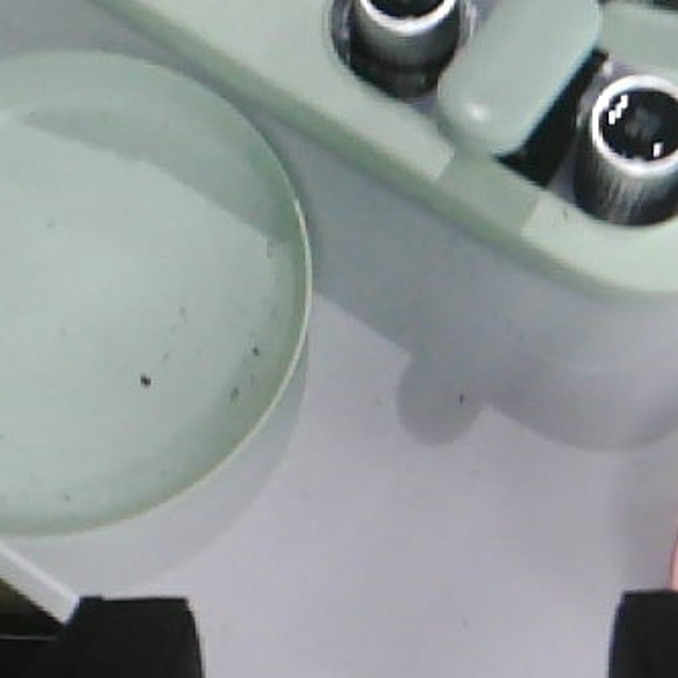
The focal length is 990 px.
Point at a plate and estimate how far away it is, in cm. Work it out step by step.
Pixel: (51, 298)
Endpoints: (2, 62), (94, 525)
Size in pixels = √((94 − 2)² + (525 − 62)²) = 472 px
Real size ≈ 17.6 cm
Distance from the camera = focal length × real size ÷ size in pixels = 990 × 17.6 ÷ 472 = 36.9 cm
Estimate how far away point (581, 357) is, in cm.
36.2
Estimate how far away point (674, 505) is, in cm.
34.9
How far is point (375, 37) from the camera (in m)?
0.31
